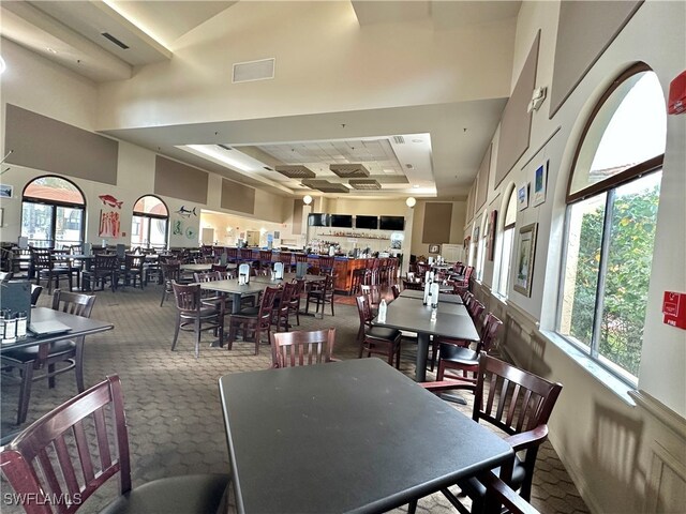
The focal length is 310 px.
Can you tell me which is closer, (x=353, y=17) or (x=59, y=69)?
(x=353, y=17)

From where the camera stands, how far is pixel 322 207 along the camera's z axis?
17.7 metres

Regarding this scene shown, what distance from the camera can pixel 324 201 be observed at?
1788 cm

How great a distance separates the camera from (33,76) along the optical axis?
7.63 metres

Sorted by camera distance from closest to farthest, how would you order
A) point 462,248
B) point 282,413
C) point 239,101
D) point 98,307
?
point 282,413 → point 98,307 → point 239,101 → point 462,248

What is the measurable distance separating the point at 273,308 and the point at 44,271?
6.28 m

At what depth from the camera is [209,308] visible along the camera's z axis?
4.23 meters

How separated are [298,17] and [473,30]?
12.1 feet

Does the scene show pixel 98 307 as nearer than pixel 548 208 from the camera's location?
No

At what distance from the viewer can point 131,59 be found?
800cm

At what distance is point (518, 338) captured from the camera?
376 cm

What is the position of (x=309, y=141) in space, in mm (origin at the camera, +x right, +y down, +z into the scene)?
(-961, -3280, 8906)

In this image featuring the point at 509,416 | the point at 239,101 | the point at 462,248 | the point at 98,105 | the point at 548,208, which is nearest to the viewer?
the point at 509,416

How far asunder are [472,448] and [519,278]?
331cm

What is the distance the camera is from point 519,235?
13.3ft

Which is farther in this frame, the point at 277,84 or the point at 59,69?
the point at 59,69

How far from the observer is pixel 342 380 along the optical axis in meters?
1.61

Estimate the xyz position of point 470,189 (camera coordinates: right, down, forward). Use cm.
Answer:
(535, -287, 1319)

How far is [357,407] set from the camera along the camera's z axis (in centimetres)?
135

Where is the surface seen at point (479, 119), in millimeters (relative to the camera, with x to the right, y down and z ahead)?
(2732, -2753, 6254)

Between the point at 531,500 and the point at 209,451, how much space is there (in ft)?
6.86

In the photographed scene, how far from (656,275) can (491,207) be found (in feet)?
18.8

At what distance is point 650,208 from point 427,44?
5.27m
